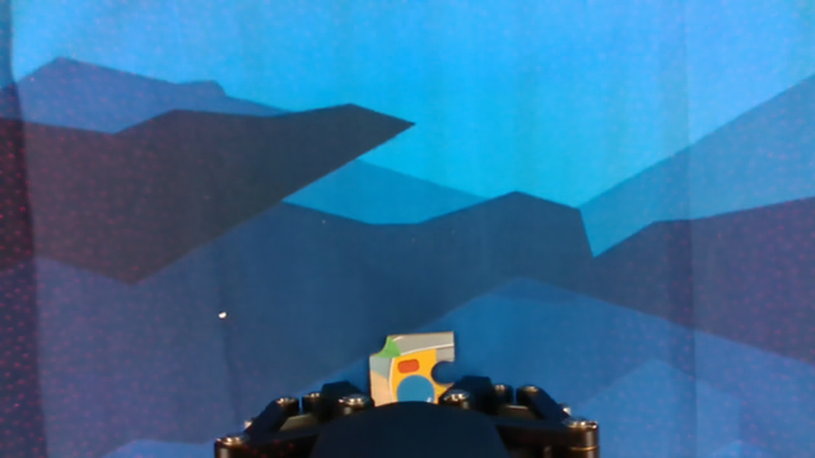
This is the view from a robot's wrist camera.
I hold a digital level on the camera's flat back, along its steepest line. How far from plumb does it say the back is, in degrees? 82
